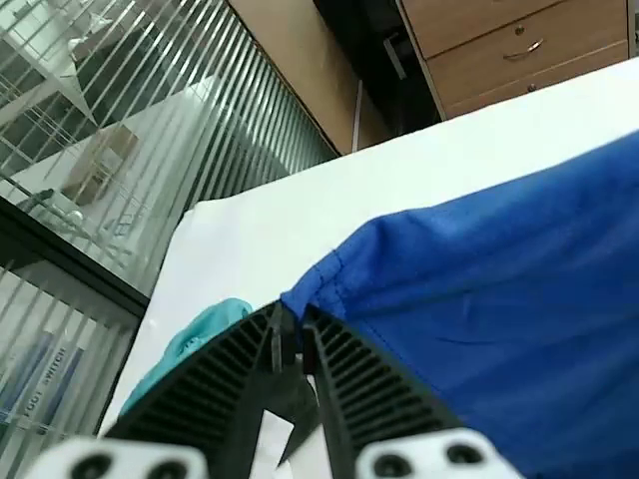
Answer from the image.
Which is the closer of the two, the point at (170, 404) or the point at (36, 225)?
point at (170, 404)

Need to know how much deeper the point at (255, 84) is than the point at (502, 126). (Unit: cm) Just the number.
79.3

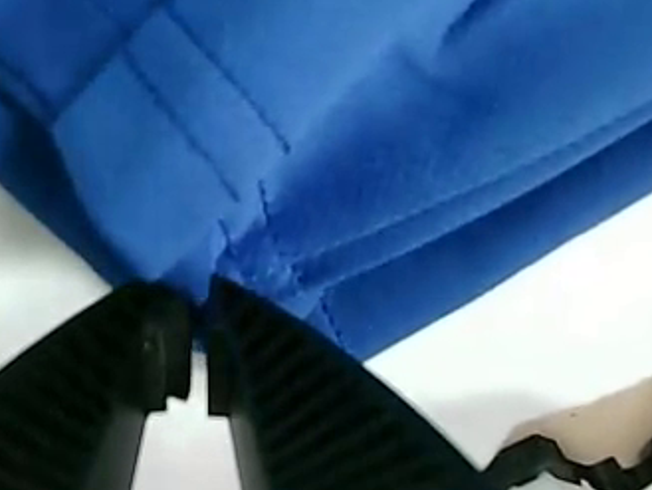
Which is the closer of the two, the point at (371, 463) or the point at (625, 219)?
point at (371, 463)

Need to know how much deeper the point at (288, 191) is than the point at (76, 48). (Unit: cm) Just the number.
2.1

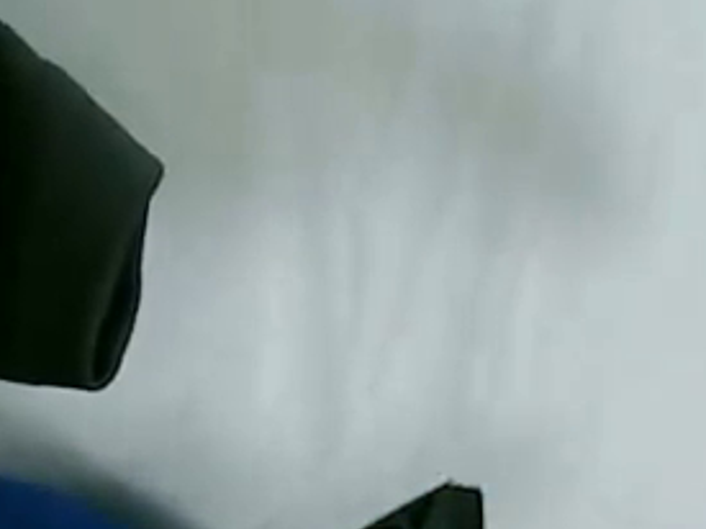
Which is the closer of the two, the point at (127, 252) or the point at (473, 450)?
point at (127, 252)

